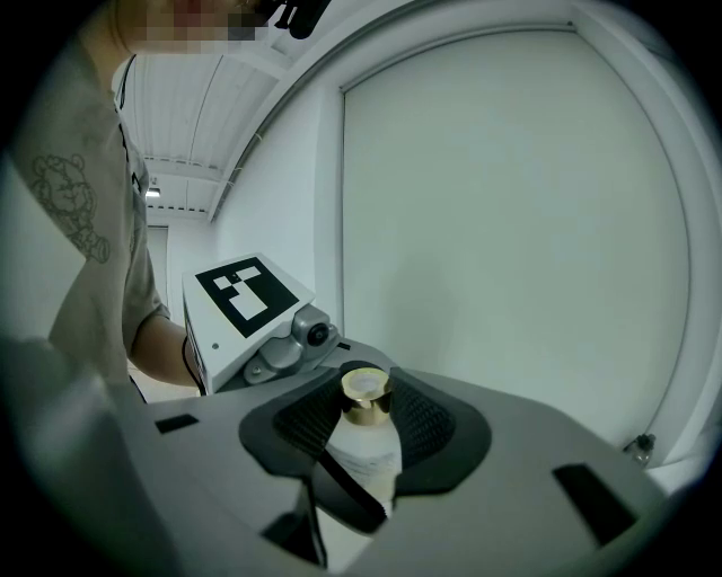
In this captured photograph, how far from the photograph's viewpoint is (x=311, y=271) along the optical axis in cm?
68.4

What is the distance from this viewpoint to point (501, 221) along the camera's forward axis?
1.344 ft

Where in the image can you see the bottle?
(369, 458)

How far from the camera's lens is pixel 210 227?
108.39 inches

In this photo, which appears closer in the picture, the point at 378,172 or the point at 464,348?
the point at 464,348

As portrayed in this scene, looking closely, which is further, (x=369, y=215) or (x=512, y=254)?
(x=369, y=215)

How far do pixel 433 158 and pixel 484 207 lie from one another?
0.260 metres

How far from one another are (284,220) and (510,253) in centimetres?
97.2

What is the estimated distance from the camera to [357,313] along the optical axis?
738 mm

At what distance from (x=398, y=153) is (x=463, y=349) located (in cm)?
77.2

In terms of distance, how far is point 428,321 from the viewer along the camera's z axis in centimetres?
56.4

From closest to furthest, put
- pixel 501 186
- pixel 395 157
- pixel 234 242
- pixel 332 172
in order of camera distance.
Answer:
pixel 501 186
pixel 395 157
pixel 332 172
pixel 234 242

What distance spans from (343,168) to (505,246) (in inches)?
30.69

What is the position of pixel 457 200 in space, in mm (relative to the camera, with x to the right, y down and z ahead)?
(305, -284, 477)

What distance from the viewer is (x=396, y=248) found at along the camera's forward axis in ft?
2.016

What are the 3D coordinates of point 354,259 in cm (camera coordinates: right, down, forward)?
(-3.7, -12.0, 72.7)

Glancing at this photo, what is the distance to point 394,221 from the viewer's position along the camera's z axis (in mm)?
612

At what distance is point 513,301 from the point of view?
0.406 m
